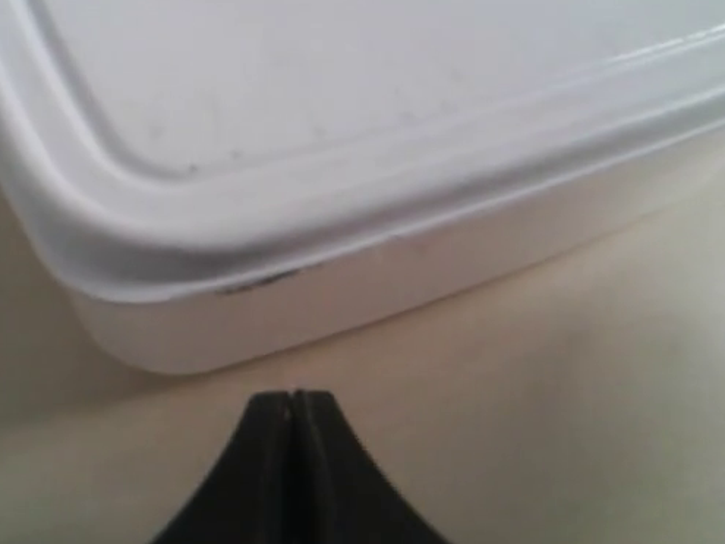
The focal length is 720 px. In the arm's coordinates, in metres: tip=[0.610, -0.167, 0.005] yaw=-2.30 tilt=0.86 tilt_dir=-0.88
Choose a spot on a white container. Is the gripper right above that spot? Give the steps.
White container: pixel (262, 145)
Where the gripper would land: (264, 482)
Error right in the picture ~ -0.010 m
Error up in the picture ~ 0.037 m
Picture right, in the arm's axes = (cos(yaw), sin(yaw)) = (cos(-2.30), sin(-2.30)) = (-0.666, -0.746)
Picture up, in the arm's axes = (-sin(yaw), cos(yaw)) = (0.746, -0.666)
Move = error right * picture right + error up * picture up = -0.010 * (-0.666, -0.746) + 0.037 * (0.746, -0.666) = (0.034, -0.017) m
Goal = tip + move = (0.610, -0.167) + (0.034, -0.017) = (0.644, -0.184) m
Length of the move = sqrt(0.034**2 + (-0.017)**2) = 0.038 m
Lined up (within 0.02 m)? 0.038 >= 0.02, so no
